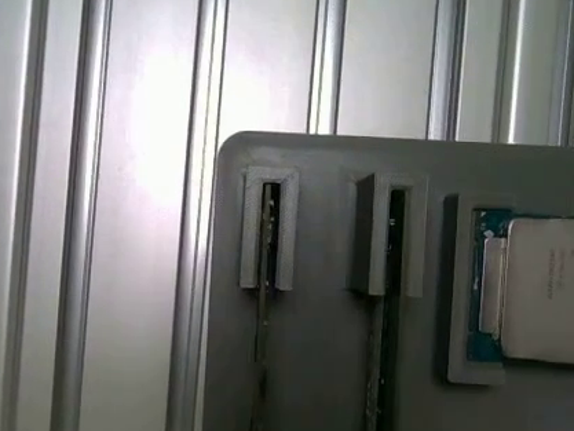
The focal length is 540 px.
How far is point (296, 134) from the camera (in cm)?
17.7
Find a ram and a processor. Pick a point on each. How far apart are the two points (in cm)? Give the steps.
Ram: pixel (264, 295), depth ≈ 15.7 cm
Processor: pixel (569, 292), depth ≈ 15.8 cm
Offset across the image ≈ 9.0 cm
Depth offset = 15.8 - 15.7 = 0.1 cm
Distance = √(offset across the image² + depth offset²) = √(9.0² + 0.1²) = 9.0 cm
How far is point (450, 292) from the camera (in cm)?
16.5
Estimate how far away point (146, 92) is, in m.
0.184
